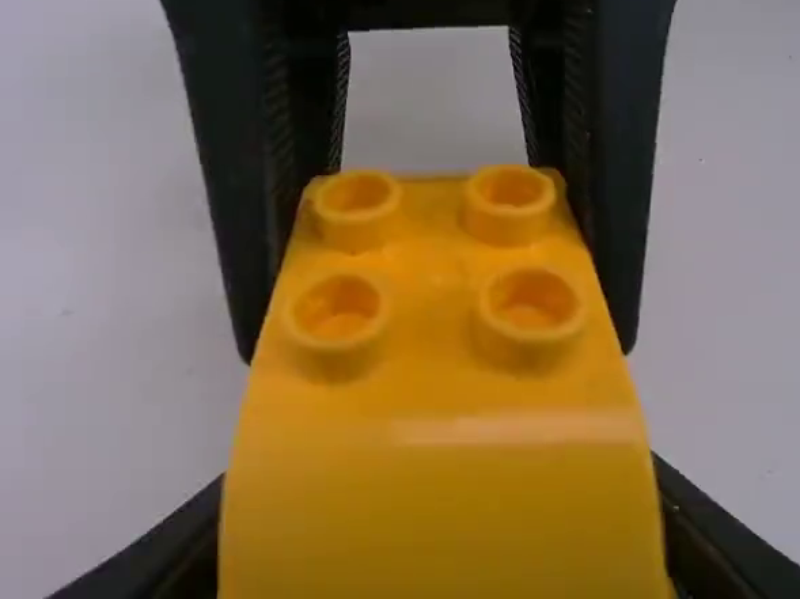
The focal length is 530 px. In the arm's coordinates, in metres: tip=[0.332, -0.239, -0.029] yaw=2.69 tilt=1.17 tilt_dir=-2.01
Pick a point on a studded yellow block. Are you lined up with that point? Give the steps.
Studded yellow block: pixel (438, 492)
Going straight down, the gripper lands at: (449, 470)
Offset right in the image ≈ 0.000 m
Offset up in the image ≈ -0.020 m
Image right, in the arm's axes = (cos(yaw), sin(yaw)) = (cos(2.69), sin(2.69)) = (-0.900, 0.436)
Image up, in the arm's axes = (-sin(yaw), cos(yaw)) = (-0.436, -0.900)
Move = offset right × image right + offset up × image up = 0.000 × (-0.900, 0.436) + (-0.020) × (-0.436, -0.900) = (0.009, 0.018) m
Goal = tip + move = (0.332, -0.239) + (0.009, 0.018) = (0.341, -0.221) m
Distance to move = √(0.009² + 0.018²) = 0.02012 m
Lined up (within 0.02 m)? 0.02012 ≥ 0.02, so no
